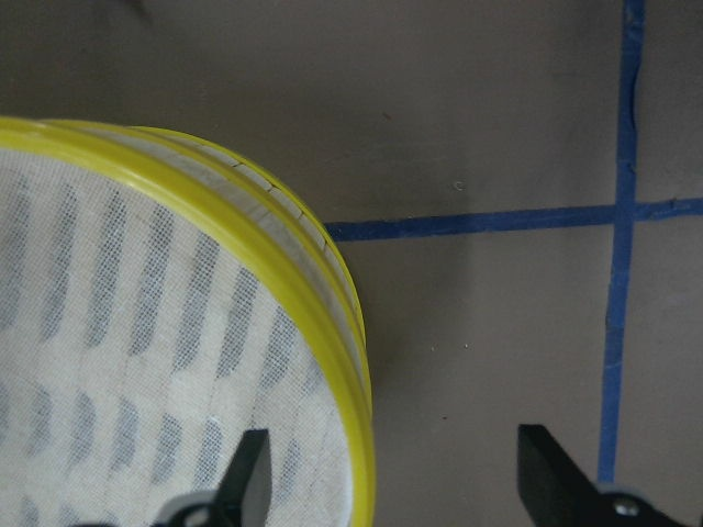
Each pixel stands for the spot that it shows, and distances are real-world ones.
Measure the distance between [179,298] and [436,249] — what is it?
0.444ft

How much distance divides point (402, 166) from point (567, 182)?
8.3 cm

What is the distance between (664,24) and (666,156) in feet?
0.202

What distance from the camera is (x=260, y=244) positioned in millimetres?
140

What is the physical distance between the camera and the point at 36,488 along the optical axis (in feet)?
0.633

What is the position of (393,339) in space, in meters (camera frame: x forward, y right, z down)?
(0.273, 0.021, 0.041)

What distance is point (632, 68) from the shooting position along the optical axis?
0.243m

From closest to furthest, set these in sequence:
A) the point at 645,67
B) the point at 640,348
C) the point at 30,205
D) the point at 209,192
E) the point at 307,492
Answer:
the point at 209,192
the point at 30,205
the point at 307,492
the point at 645,67
the point at 640,348

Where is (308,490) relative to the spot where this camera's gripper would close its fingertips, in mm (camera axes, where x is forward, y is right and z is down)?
(27, -28, 26)

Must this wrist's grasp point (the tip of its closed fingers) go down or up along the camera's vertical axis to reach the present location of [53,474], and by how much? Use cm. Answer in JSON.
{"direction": "down", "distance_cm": 2.2}

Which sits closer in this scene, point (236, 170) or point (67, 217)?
point (67, 217)

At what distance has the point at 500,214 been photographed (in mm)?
258

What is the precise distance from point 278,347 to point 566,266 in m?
0.164

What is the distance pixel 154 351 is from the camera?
7.11 inches

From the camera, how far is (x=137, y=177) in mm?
130

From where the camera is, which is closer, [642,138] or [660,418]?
[642,138]

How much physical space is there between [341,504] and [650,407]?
205 millimetres

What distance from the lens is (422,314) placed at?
0.886ft

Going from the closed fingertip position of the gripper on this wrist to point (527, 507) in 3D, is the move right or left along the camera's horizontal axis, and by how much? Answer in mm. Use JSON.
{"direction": "right", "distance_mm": 28}

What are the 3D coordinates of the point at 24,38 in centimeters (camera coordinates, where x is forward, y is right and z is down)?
(23.6, -15.4, -10.5)

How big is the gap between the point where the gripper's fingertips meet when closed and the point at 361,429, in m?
0.016

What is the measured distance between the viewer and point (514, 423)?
28.5 cm

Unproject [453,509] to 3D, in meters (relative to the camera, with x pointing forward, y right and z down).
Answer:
(0.298, 0.058, 0.144)

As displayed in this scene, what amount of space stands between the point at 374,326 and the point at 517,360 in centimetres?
8.1

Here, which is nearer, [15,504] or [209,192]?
[209,192]

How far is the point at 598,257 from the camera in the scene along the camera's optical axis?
0.264 m

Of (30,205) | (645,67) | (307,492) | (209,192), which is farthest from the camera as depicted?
(645,67)
